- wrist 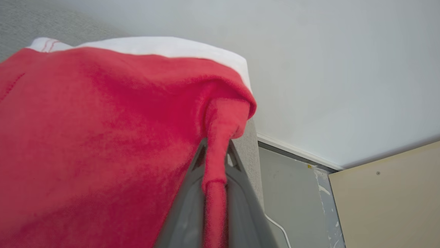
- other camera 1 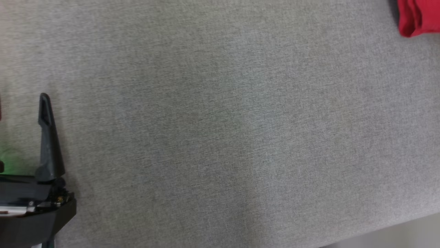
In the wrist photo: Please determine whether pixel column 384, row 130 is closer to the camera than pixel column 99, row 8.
no
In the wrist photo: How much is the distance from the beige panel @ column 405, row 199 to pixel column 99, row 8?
99.6 cm
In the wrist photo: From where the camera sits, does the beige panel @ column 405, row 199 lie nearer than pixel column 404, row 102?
no
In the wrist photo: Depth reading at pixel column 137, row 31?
35.8 cm
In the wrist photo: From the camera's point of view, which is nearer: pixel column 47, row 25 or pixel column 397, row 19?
pixel column 47, row 25
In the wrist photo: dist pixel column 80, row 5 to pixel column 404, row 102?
79.2 cm
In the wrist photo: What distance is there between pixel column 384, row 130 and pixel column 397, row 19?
42.6 cm
